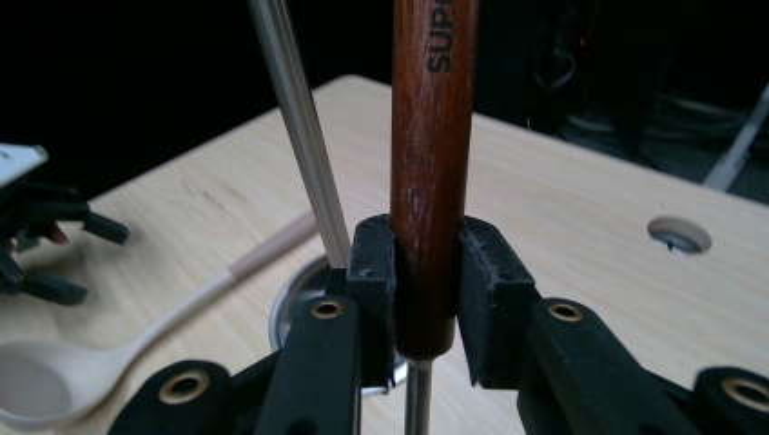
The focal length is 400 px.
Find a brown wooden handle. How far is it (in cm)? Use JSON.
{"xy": [436, 22], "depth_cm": 7.4}
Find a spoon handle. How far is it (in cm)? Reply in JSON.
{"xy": [298, 231], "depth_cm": 40.9}
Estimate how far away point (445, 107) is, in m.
0.079
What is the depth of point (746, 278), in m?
0.316
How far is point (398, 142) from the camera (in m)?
0.085
